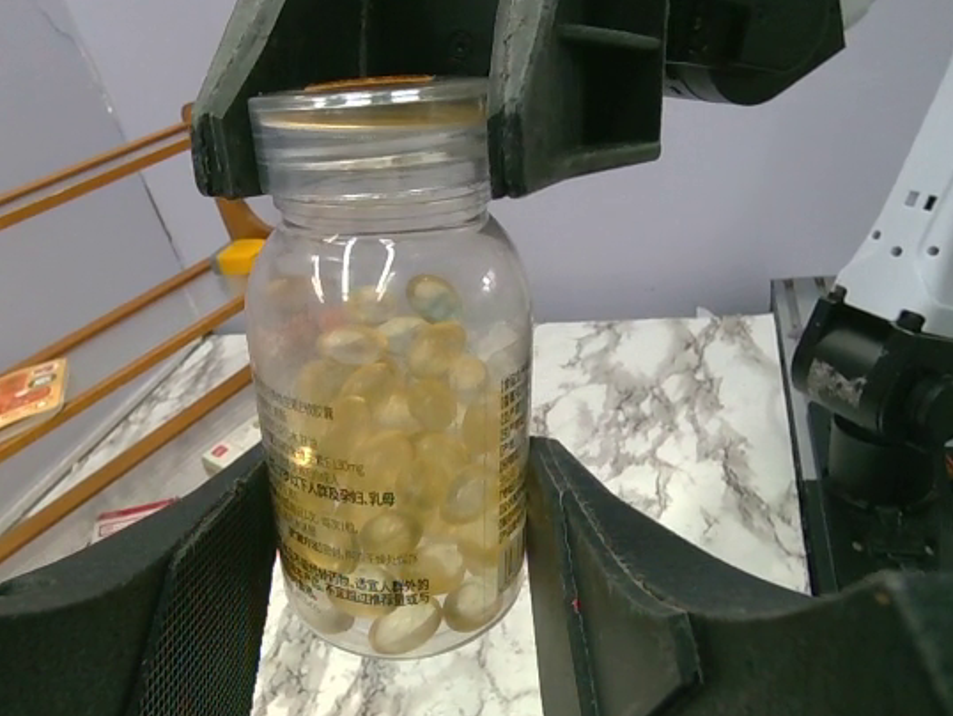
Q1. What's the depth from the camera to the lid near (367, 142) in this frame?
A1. About 3.7 in

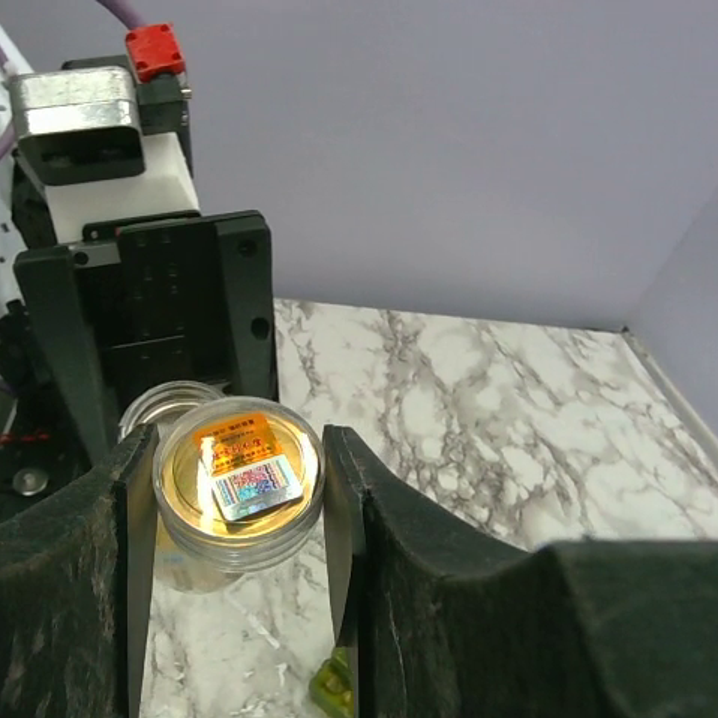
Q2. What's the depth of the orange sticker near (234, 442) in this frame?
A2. About 5.4 in

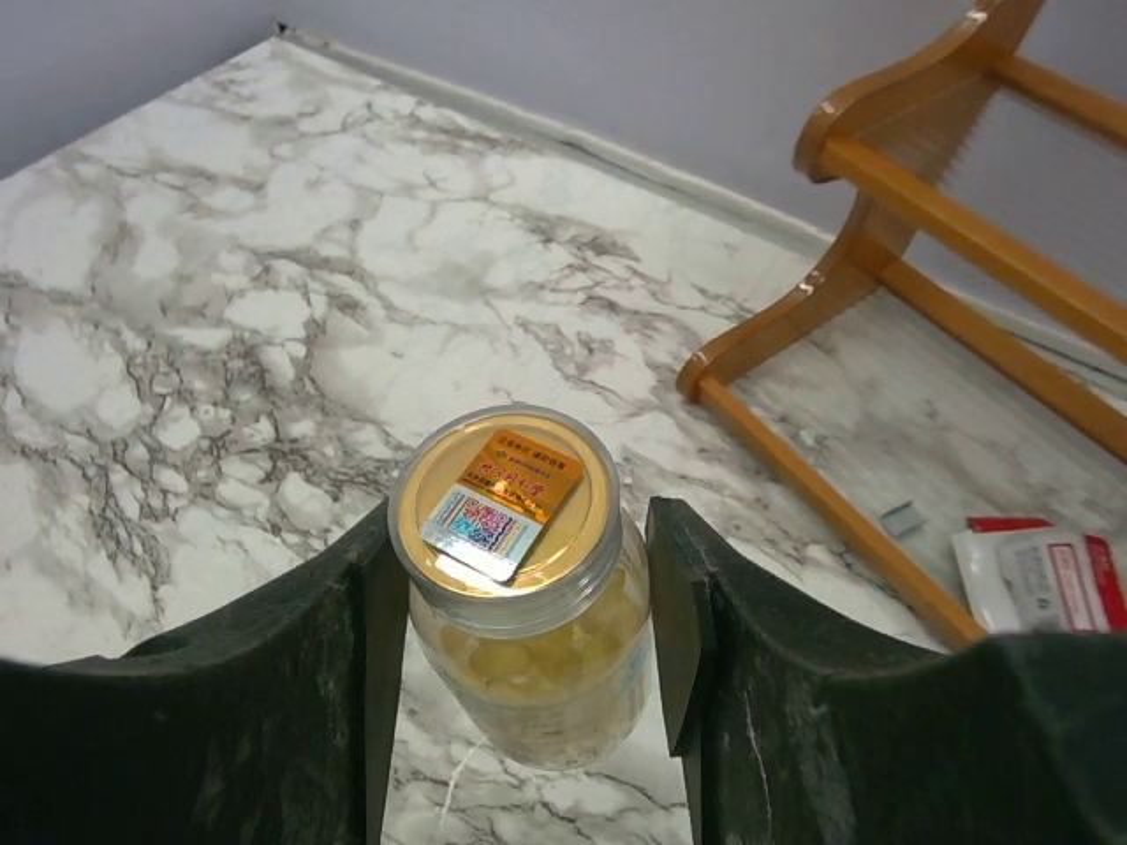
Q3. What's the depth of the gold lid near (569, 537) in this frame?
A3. About 4.4 in

